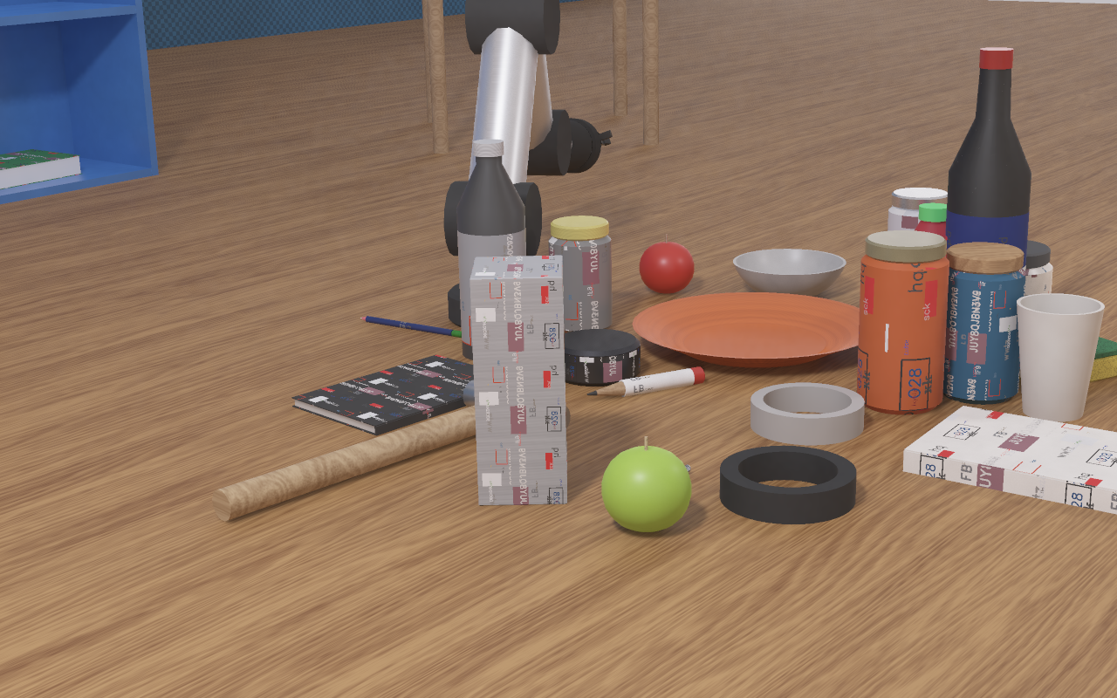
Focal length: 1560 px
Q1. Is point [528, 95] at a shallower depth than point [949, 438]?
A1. No

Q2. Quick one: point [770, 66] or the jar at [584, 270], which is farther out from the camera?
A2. Point [770, 66]

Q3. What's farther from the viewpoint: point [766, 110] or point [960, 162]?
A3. Point [766, 110]

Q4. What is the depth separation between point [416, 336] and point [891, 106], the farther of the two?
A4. 5.2 feet

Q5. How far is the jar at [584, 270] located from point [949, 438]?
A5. 1.6 feet

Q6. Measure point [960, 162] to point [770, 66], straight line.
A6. 8.4 feet

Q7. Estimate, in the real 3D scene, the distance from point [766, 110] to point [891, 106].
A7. 0.9 feet

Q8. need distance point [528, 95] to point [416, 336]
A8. 0.9 feet

